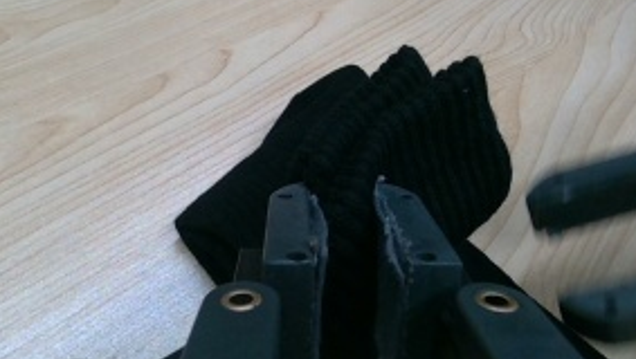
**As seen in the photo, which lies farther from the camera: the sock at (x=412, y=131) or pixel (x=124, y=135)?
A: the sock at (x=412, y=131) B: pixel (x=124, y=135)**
B

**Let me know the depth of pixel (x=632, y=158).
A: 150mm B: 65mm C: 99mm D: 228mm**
A

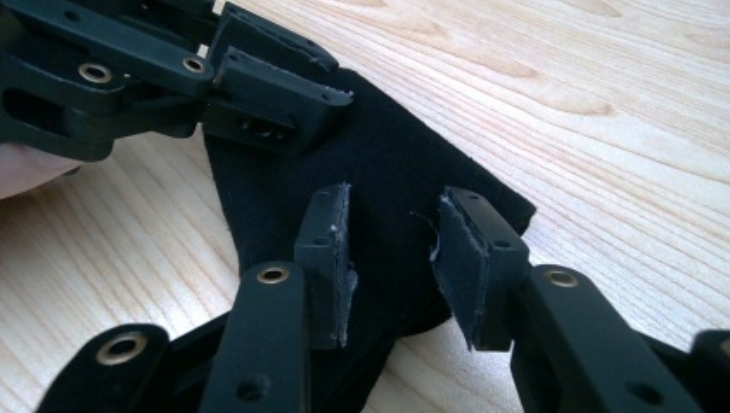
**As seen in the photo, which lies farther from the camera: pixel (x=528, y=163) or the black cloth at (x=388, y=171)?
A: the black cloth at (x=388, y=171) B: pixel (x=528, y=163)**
B

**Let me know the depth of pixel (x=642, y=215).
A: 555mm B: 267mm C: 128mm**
C

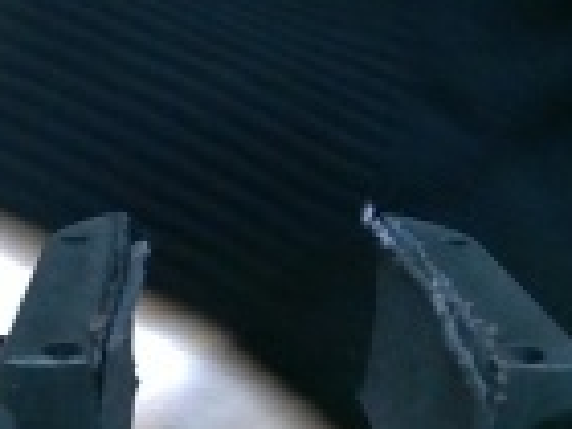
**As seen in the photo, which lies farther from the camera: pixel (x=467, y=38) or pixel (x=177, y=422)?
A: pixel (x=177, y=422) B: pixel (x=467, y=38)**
B

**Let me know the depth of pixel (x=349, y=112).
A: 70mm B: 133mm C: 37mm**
B

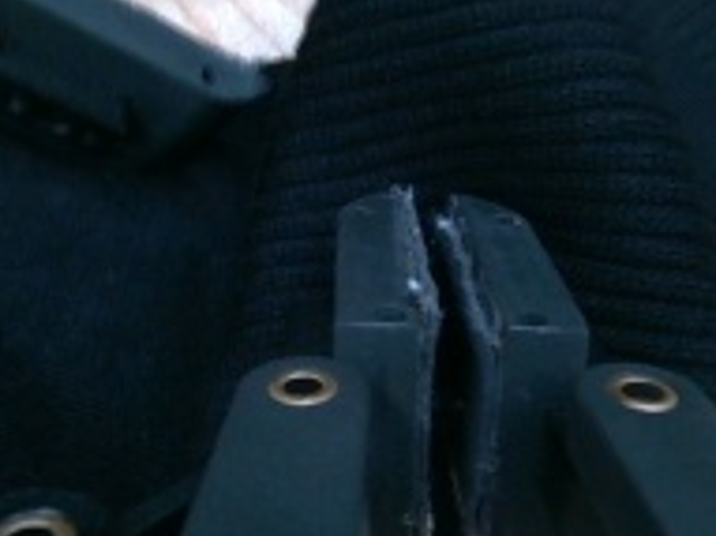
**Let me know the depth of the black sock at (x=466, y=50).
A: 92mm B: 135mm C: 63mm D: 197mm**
A

